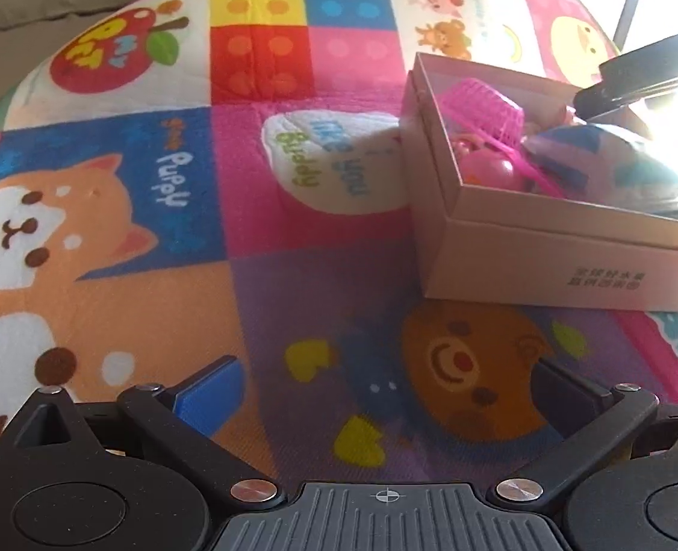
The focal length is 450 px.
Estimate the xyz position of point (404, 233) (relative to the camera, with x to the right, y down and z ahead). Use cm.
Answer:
(3.9, -2.5, 26.3)

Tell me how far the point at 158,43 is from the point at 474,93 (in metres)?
0.29

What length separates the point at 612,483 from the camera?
56mm

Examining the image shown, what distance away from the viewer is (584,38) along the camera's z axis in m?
0.51

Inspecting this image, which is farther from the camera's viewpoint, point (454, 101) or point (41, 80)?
point (41, 80)

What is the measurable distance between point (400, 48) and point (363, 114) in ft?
0.40

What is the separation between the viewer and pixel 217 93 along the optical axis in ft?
1.21

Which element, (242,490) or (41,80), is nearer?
(242,490)

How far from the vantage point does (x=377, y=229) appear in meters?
0.26

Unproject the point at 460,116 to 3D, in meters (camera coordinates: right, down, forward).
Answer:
(0.079, -0.106, 0.279)

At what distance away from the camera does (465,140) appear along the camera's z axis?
27.3 centimetres

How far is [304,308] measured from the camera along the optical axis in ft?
0.71

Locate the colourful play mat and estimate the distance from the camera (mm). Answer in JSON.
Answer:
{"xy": [240, 191], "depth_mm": 280}

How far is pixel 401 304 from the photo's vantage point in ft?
0.73

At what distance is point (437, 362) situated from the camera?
7.90 inches

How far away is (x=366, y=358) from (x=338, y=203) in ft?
0.38

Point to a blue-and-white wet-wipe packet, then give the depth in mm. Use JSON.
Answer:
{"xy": [601, 161], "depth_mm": 225}

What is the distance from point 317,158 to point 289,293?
5.16 inches

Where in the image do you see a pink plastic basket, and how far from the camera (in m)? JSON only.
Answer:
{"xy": [484, 106], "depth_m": 0.280}

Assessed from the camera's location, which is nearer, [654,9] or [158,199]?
[158,199]

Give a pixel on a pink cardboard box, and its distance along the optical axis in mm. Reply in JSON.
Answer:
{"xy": [559, 248], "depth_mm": 197}
